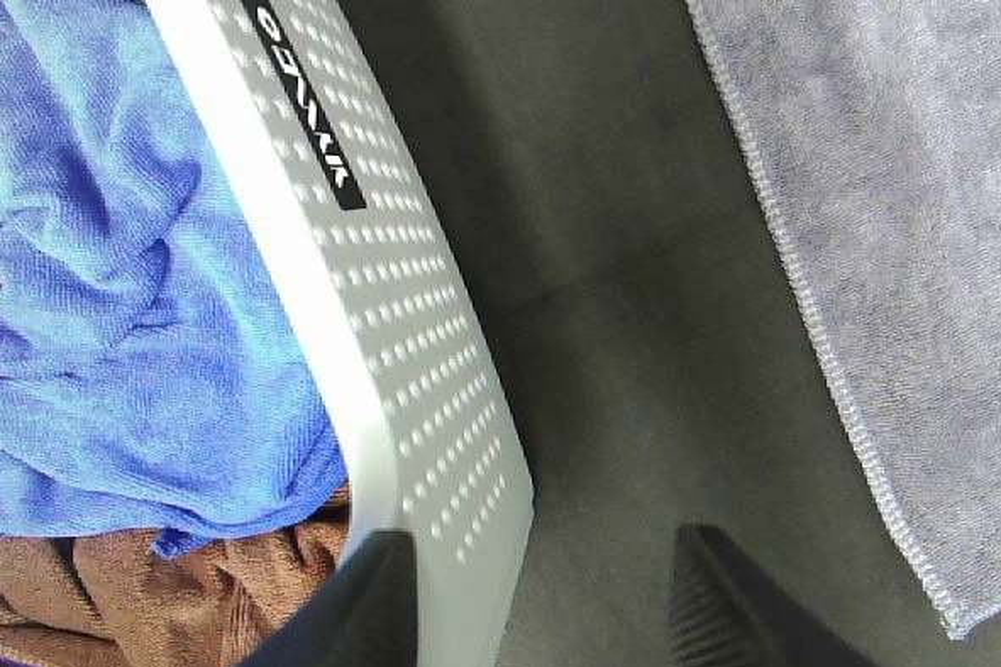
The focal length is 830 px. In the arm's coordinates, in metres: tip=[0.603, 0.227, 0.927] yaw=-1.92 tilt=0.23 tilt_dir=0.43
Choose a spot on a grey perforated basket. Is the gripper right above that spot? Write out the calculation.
Grey perforated basket: at (283, 92)
Where the gripper would land: (614, 353)
Error right in the picture: about -0.067 m
Error up in the picture: about 0.077 m
Picture right, in the arm's axes = (cos(yaw), sin(yaw)) = (cos(-1.92), sin(-1.92)) = (-0.342, -0.940)
Picture up, in the arm's axes = (-sin(yaw), cos(yaw)) = (0.940, -0.342)
Move = error right * picture right + error up * picture up = -0.067 * (-0.342, -0.940) + 0.077 * (0.940, -0.342) = (0.095, 0.037) m
Target = tip + move = (0.603, 0.227) + (0.095, 0.037) = (0.698, 0.264) m
Distance to move = sqrt(0.095^2 + 0.037^2) = 0.102 m
Lined up (within 0.02 m)? 0.102 >= 0.02, so no
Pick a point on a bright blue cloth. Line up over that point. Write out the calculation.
Bright blue cloth: at (163, 407)
Where the gripper would land: (614, 353)
Error right in the picture: about -0.142 m
Error up in the picture: about -0.013 m
Picture right, in the arm's axes = (cos(yaw), sin(yaw)) = (cos(-1.92), sin(-1.92)) = (-0.342, -0.940)
Picture up, in the arm's axes = (-sin(yaw), cos(yaw)) = (0.940, -0.342)
Move = error right * picture right + error up * picture up = -0.142 * (-0.342, -0.940) + (-0.013) * (0.940, -0.342) = (0.036, 0.138) m
Target = tip + move = (0.603, 0.227) + (0.036, 0.138) = (0.639, 0.365) m
Distance to move = sqrt(0.036^2 + 0.138^2) = 0.143 m
Lined up already (within 0.02 m)? 0.143 >= 0.02, so no
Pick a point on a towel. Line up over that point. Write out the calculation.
Towel: at (141, 627)
Where the gripper would land: (614, 353)
Error right in the picture: about -0.145 m
Error up in the picture: about -0.083 m
Picture right, in the arm's axes = (cos(yaw), sin(yaw)) = (cos(-1.92), sin(-1.92)) = (-0.342, -0.940)
Picture up, in the arm's axes = (-sin(yaw), cos(yaw)) = (0.940, -0.342)
Move = error right * picture right + error up * picture up = -0.145 * (-0.342, -0.940) + (-0.083) * (0.940, -0.342) = (-0.028, 0.165) m
Target = tip + move = (0.603, 0.227) + (-0.028, 0.165) = (0.575, 0.392) m
Distance to move = sqrt((-0.028)^2 + 0.165^2) = 0.167 m
Lined up already (within 0.02 m)? 0.167 >= 0.02, so no
